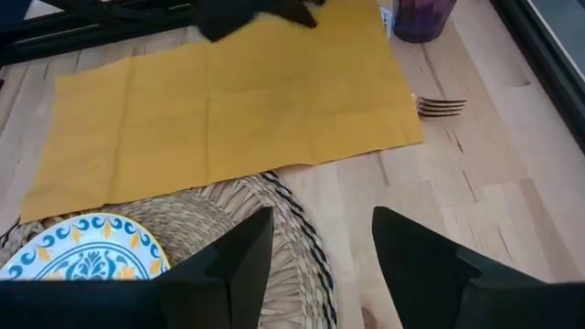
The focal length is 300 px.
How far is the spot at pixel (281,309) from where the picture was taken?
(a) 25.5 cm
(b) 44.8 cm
a
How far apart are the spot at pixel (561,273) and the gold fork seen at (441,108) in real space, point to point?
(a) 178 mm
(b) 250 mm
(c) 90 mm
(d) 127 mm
a
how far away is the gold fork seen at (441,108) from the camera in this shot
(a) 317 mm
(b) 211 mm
a
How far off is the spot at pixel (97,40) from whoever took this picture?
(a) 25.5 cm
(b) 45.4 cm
b
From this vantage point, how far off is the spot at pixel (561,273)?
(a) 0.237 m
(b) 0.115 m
a
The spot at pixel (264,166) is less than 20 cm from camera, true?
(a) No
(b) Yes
a
